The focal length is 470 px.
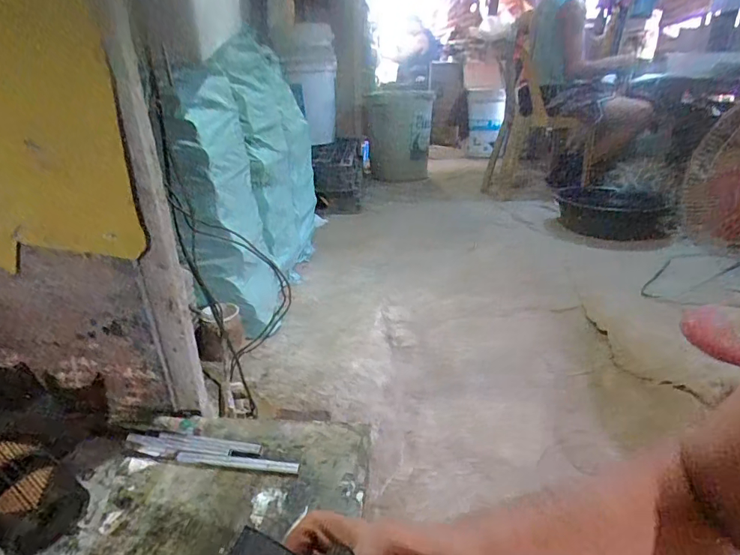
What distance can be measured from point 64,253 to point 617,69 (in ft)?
7.396

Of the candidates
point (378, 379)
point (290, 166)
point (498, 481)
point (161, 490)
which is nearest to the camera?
point (161, 490)

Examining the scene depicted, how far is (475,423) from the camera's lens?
47.11 inches

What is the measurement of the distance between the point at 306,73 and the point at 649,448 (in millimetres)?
1837

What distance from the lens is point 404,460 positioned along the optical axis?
1.085 metres

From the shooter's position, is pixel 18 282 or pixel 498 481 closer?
pixel 18 282

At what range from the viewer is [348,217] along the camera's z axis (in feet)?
7.587

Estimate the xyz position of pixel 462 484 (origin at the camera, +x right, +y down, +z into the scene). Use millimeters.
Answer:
(212, 470, 1064)

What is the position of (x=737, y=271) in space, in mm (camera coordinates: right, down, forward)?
(1038, -16, 1320)

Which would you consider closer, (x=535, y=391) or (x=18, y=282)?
(x=18, y=282)

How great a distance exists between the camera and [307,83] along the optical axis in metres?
2.110

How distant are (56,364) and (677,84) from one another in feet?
7.280

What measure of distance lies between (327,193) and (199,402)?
1585mm

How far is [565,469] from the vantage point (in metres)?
1.099

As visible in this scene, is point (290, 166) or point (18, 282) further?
point (290, 166)

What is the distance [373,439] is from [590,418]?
1.806 feet

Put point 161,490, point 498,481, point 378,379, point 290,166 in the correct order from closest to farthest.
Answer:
point 161,490, point 498,481, point 378,379, point 290,166

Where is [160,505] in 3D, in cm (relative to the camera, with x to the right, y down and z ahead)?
(-25.0, 27.1, 55.6)

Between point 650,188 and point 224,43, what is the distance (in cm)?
180.7

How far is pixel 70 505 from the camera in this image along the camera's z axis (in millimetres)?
534

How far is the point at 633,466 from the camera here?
106.1 cm

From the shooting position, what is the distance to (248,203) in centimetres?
125.8

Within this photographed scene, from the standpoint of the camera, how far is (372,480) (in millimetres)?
1031
